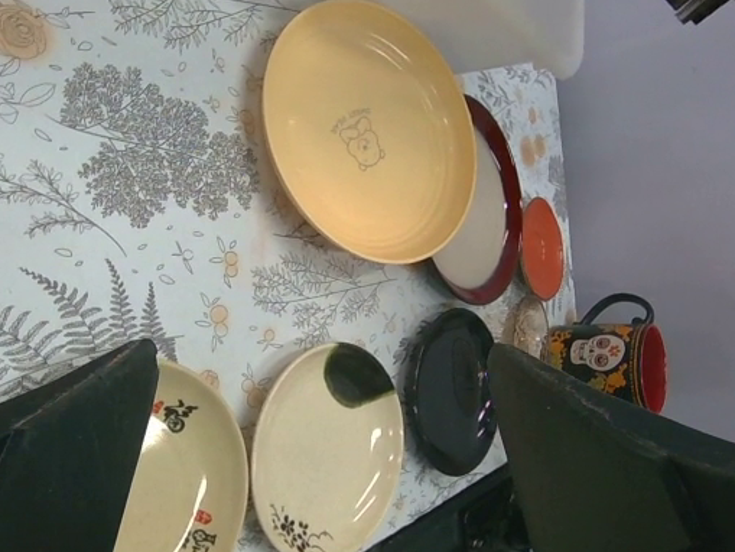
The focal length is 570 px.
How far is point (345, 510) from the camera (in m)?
0.413
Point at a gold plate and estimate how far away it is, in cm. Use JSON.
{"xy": [368, 127], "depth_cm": 44.0}
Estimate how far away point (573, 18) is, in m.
0.482
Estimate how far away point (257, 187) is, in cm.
37.9
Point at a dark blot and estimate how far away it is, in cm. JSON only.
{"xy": [358, 380], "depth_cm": 42.5}
